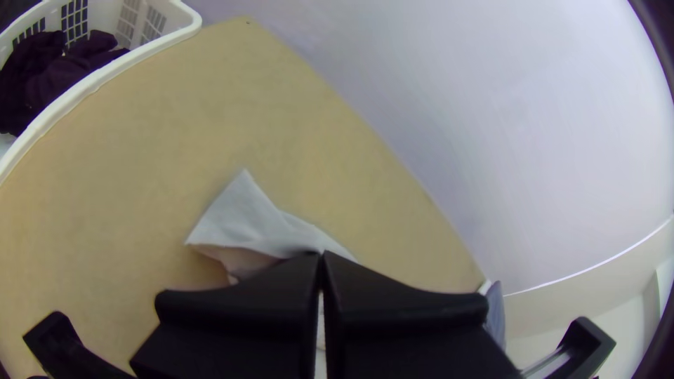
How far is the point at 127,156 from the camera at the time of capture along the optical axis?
0.644 ft

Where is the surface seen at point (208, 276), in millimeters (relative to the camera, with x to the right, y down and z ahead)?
(-112, 82, 216)

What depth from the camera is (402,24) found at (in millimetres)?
414

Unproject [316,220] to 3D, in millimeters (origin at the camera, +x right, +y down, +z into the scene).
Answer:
(-5, 35, 325)

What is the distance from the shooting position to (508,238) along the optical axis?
665 mm

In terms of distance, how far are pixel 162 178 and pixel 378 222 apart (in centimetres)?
33.5

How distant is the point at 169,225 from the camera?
208mm

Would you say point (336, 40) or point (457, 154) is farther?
point (457, 154)

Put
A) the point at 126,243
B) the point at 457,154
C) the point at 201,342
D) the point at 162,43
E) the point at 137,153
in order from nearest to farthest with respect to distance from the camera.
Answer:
the point at 201,342
the point at 126,243
the point at 137,153
the point at 162,43
the point at 457,154

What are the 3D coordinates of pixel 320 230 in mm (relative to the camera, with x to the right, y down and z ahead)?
(1, 48, 316)

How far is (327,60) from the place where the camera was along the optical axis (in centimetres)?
54.1

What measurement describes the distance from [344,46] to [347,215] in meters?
0.410

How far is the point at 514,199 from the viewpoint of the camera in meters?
0.565

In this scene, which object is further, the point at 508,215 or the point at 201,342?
the point at 508,215

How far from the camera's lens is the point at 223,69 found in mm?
314

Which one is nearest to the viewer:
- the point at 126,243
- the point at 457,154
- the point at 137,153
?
the point at 126,243

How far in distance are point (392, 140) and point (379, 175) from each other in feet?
0.724

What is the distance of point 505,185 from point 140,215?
805mm

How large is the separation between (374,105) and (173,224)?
0.536 meters

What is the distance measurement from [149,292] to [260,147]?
222mm

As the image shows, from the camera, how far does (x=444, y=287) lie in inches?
18.92

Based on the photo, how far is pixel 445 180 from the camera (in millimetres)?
639

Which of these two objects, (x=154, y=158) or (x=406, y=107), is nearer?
(x=154, y=158)
